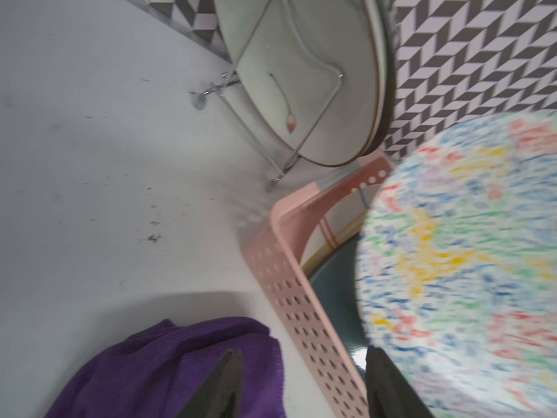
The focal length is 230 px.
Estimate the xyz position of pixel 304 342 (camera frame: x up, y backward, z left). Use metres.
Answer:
(-0.125, -0.230, -0.026)

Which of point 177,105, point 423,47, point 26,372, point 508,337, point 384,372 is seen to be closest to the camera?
point 384,372

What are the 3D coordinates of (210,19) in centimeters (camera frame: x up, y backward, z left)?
(22.4, -30.1, 8.6)

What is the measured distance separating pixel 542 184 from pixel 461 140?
6.9cm

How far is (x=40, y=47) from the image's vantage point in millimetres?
221

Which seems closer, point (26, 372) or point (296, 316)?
point (26, 372)

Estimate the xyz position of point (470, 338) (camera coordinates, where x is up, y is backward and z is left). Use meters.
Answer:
(-0.103, -0.195, -0.163)

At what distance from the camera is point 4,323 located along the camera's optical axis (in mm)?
147

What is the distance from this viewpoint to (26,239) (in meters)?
0.168

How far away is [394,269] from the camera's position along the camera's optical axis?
0.675 ft

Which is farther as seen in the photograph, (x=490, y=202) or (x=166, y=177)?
(x=166, y=177)

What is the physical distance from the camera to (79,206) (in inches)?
7.57

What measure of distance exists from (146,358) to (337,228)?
0.702ft

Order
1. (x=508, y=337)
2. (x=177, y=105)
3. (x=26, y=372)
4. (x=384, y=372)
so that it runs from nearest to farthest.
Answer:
(x=384, y=372), (x=26, y=372), (x=508, y=337), (x=177, y=105)

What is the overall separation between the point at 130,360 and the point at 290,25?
26.2 centimetres

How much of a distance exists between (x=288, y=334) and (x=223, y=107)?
27.4 centimetres

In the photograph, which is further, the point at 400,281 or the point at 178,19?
the point at 178,19

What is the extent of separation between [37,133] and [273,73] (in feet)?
0.686

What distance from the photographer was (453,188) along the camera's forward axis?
201mm

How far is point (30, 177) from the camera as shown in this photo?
18.2cm

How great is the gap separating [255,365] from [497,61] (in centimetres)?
48.3

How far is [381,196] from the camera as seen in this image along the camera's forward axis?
19.9 centimetres

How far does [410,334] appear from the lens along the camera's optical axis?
0.661ft
